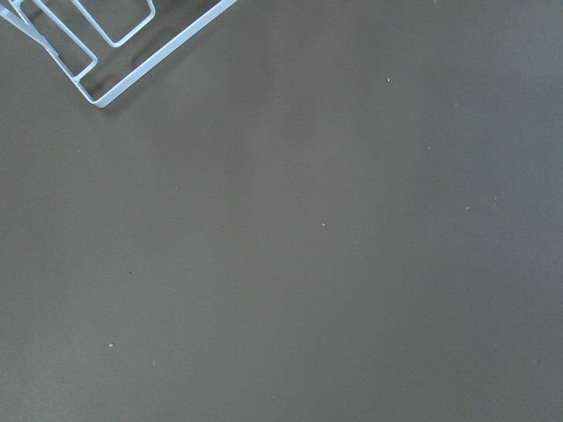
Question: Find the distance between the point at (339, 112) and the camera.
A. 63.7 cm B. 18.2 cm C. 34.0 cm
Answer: C

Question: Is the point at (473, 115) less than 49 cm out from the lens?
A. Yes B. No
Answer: A

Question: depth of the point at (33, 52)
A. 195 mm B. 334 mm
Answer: B

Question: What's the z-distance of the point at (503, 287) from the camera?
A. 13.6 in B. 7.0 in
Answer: A

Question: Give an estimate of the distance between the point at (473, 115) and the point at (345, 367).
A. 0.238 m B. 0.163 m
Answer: A

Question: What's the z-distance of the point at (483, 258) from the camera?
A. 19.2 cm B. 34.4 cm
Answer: B

